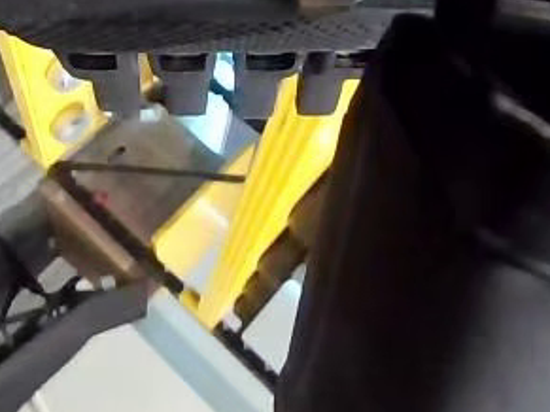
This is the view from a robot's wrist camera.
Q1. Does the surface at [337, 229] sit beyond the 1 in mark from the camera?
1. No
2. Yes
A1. 2

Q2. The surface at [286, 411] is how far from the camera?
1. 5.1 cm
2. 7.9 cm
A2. 2

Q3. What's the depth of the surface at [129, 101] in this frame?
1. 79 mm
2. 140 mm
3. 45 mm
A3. 2

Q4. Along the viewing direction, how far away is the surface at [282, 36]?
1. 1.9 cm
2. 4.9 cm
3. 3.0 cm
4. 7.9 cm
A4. 4

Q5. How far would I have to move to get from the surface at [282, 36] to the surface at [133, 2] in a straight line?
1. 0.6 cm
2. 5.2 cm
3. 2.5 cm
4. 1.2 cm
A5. 3

